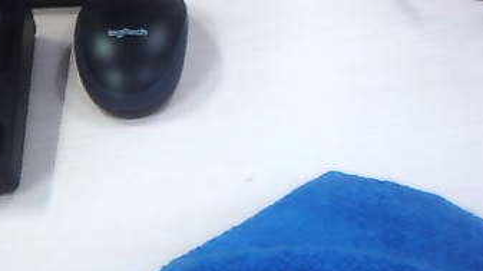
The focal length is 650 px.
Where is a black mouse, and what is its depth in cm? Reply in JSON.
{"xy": [129, 35], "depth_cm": 33.0}
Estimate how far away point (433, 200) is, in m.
0.233
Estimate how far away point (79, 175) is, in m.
0.300
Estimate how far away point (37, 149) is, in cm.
31.7
